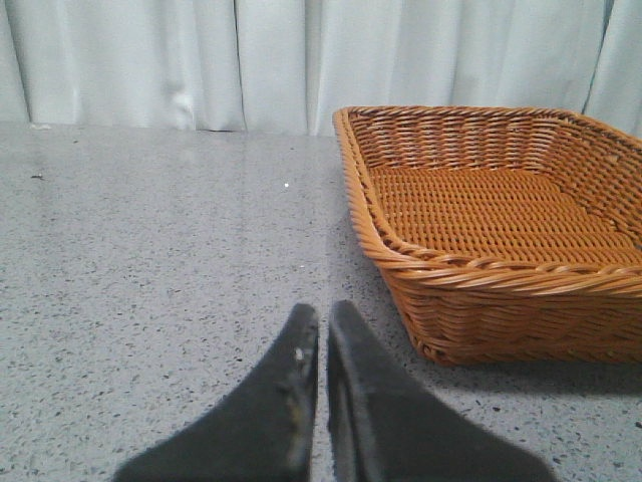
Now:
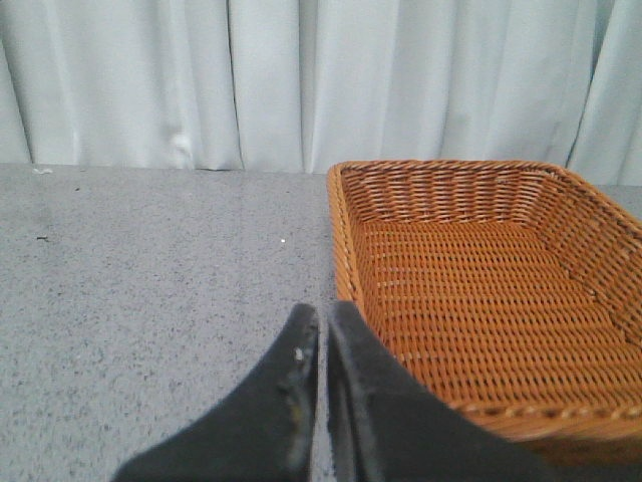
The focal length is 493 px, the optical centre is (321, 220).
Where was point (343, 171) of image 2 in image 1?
[350, 114]
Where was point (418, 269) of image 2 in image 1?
[429, 204]
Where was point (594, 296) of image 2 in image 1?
[614, 226]
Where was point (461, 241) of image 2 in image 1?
[474, 183]
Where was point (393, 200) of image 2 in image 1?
[401, 147]
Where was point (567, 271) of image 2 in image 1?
[584, 208]
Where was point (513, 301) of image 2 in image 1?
[528, 229]
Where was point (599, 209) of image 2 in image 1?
[617, 144]
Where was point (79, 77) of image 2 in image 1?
[81, 31]
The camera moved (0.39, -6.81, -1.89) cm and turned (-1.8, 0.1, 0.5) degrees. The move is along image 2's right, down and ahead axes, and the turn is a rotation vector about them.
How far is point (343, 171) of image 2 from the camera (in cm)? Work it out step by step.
In image 1: (350, 114)
Lens distortion: small
Corrected for the turn = (350, 114) rotated by (1.8, -0.1, -0.5) degrees = (348, 97)
Disparity in y = 97 - 171 = -74 px
Pixels from centre = 97 - 220 = -123 px
Depth = (focal length × move down - pixels from centre × move ahead) / disparity = (493 × (-6.81) - (-123) × (-1.89)) / (-74) = (-3357.33 - 232.47) / (-74) = -3589.8 / (-74) = 48.5 cm
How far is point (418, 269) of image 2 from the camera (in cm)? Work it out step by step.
In image 1: (429, 204)
Lens distortion: small
Corrected for the turn = (429, 204) rotated by (1.8, -0.1, -0.5) degrees = (428, 188)
Disparity in y = 188 - 269 = -81 px
Pixels from centre = 188 - 220 = -32 px
Depth = (focal length × move down - pixels from centre × move ahead) / disparity = (493 × (-6.81) - (-32) × (-1.89)) / (-81) = (-3357.33 - 60.48) / (-81) = -3417.81 / (-81) = 42.2 cm
